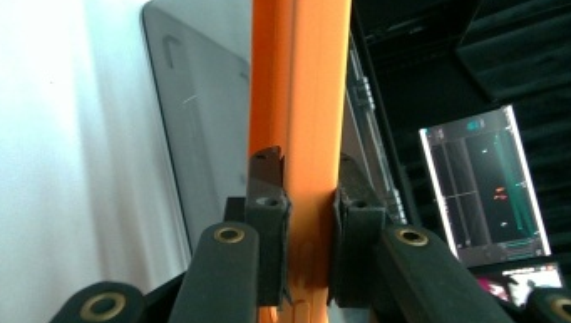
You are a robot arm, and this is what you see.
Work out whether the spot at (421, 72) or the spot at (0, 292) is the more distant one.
That's the spot at (421, 72).
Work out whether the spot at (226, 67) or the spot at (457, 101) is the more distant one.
That's the spot at (457, 101).
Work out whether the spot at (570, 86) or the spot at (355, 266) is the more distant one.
That's the spot at (570, 86).
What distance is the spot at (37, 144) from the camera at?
Looks like 12.3 cm.
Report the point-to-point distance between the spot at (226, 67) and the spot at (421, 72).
Close to 152.8 cm.
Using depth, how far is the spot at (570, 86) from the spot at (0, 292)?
Close to 209.4 cm.
